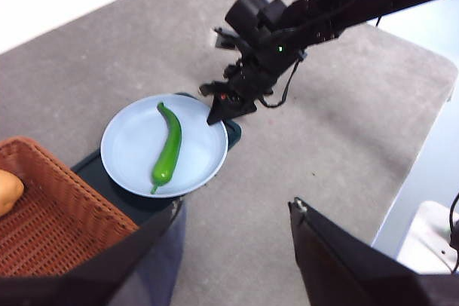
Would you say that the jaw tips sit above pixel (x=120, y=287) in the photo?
Yes.

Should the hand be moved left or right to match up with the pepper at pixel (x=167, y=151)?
Left.

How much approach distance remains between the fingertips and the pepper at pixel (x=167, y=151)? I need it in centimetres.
40.5 centimetres.

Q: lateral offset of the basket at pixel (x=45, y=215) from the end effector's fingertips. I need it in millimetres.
270 millimetres to the left.

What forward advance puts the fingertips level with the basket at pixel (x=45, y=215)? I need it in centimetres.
29.8 centimetres.

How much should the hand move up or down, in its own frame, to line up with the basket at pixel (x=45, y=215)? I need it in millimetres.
194 millimetres down.

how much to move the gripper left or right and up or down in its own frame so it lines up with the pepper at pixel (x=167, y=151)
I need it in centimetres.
11.8 centimetres to the left, then 14.1 centimetres down.

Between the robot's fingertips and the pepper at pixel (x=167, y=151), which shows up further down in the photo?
The robot's fingertips.

